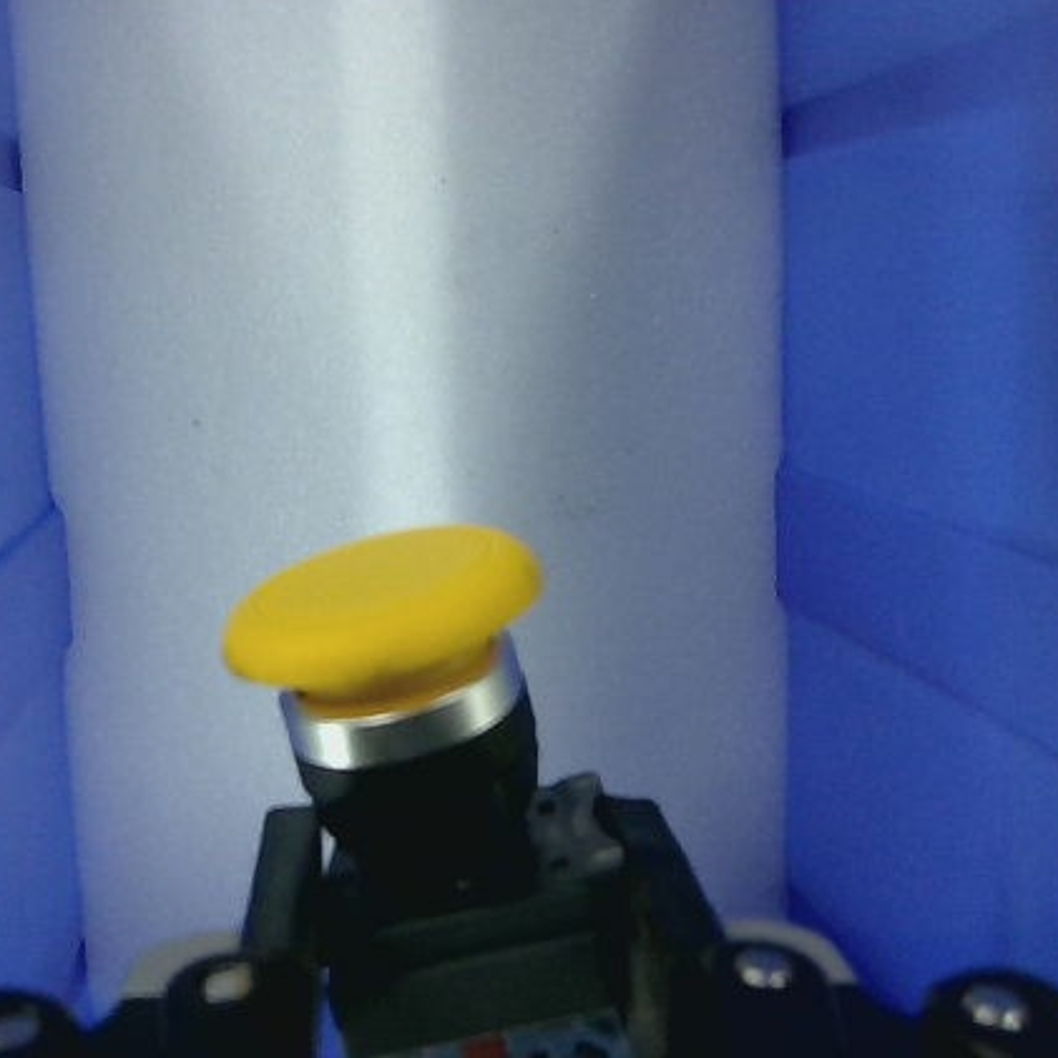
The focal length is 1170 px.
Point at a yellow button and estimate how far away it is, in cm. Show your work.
Position in the image: (378, 624)
Endpoints: (235, 670), (540, 576)
Apparent size = sqrt((540 - 235)^2 + (670 - 576)^2) = 319 px
Real size ≈ 4.0 cm
Depth = focal length * real size / apparent size = 1170 * 4.0 / 319 = 14.7 cm
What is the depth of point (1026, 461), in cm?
19.3
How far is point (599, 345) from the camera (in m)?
0.274
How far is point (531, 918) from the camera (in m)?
0.135
